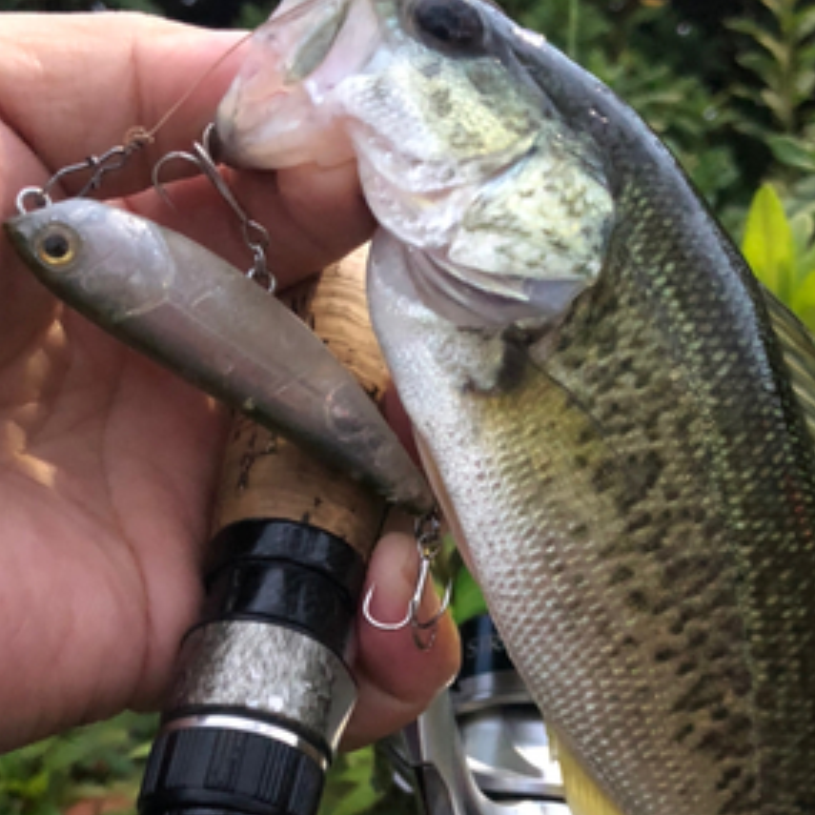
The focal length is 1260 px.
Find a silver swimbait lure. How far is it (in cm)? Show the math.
Location: (215, 336)
Opposite edges: (30, 213), (430, 493)
Size in pixels = √((430 − 30)² + (493 − 213)²) = 488 px
Real size ≈ 6.9 cm
Depth = focal length × real size / size in pixels = 1260 × 6.9 / 488 = 17.8 cm
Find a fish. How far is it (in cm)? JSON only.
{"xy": [636, 510], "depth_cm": 19.5}
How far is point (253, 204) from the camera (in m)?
0.210
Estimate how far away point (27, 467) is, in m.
0.209
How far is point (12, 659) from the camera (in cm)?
19.5
